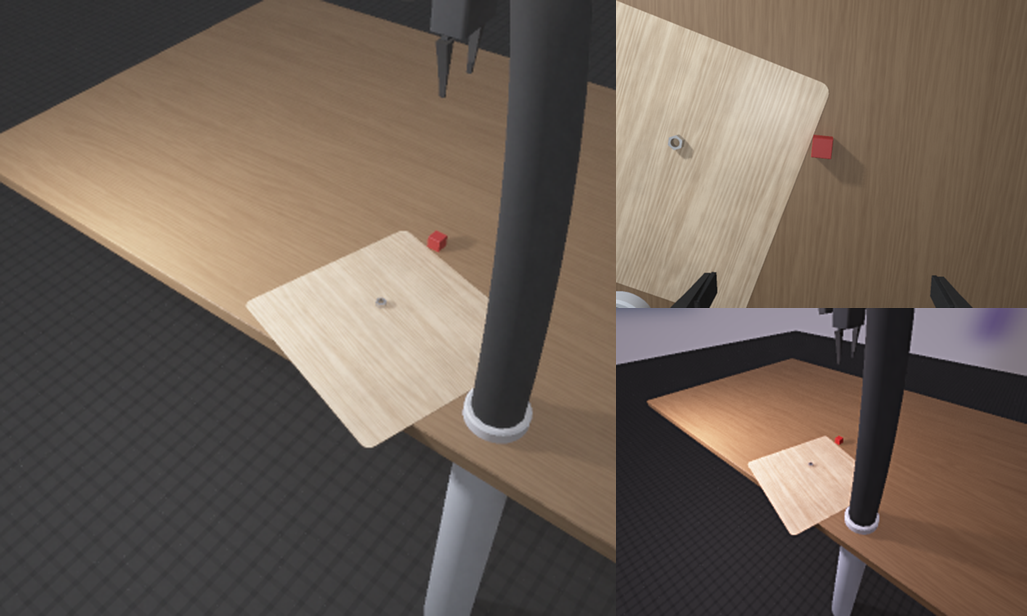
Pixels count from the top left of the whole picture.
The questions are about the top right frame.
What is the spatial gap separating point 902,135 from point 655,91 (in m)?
0.297

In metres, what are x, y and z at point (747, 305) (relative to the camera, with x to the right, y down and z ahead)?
(-0.098, 0.202, 0.461)

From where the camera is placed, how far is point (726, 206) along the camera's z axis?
43.5cm

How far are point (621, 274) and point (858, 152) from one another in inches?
13.56

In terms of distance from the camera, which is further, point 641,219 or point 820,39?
point 641,219

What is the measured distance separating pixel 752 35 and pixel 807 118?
0.113 metres

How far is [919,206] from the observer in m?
0.435

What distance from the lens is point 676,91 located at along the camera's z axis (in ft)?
1.338

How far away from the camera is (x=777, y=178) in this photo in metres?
0.428

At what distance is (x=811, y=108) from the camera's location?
1.351 ft

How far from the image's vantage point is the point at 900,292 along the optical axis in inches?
18.03

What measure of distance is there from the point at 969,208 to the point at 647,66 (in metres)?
0.424

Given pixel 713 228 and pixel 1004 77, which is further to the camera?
pixel 713 228

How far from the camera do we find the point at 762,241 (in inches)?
17.47

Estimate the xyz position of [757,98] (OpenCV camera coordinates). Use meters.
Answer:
(-0.075, -0.065, 0.410)

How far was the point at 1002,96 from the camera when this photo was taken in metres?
0.410

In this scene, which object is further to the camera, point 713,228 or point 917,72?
point 713,228
